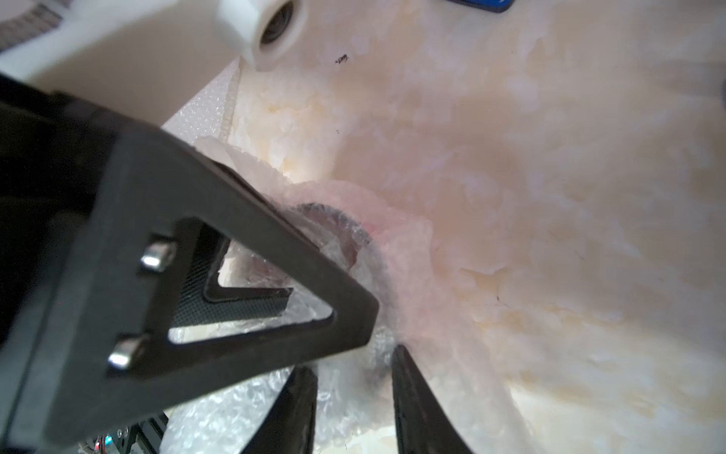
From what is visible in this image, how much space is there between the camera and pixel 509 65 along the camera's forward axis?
16.3 cm

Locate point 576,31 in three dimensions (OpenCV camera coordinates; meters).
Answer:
(0.130, -0.103, 0.148)

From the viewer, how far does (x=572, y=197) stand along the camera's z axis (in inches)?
5.69

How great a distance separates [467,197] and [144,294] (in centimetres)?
17.0

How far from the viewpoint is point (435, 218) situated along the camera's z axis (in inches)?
7.04

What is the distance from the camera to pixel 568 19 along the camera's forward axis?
0.493ft

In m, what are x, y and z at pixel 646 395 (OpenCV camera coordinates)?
(0.145, 0.081, 0.126)

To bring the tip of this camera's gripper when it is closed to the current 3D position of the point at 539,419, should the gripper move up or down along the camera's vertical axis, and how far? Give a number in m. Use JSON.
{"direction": "down", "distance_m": 0.055}

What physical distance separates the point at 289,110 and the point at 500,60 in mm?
180

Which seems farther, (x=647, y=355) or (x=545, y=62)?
(x=545, y=62)

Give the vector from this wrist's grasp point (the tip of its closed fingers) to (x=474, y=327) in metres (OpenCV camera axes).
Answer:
(0.076, 0.013, 0.067)

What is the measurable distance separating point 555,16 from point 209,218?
21.5 centimetres

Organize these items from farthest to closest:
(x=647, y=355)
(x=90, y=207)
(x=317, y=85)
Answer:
(x=317, y=85), (x=647, y=355), (x=90, y=207)

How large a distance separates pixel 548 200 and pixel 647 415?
10.8 centimetres

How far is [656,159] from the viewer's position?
13.0 cm

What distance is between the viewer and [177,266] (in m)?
0.067

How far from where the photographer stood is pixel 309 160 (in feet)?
0.766

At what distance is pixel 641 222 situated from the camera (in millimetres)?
131

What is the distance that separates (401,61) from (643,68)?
139 millimetres

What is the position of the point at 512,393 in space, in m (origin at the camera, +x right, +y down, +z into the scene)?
(0.094, 0.096, 0.152)

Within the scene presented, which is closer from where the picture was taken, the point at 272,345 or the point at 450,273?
the point at 272,345

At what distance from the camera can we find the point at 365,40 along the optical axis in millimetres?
214

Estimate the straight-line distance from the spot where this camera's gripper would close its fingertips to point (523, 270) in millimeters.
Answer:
119

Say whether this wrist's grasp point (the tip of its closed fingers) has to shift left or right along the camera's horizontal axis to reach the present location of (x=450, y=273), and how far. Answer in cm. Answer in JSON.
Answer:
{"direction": "right", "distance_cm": 6.4}

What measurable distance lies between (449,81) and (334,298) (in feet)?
0.552

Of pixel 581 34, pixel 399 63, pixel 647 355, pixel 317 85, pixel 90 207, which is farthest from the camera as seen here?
pixel 317 85
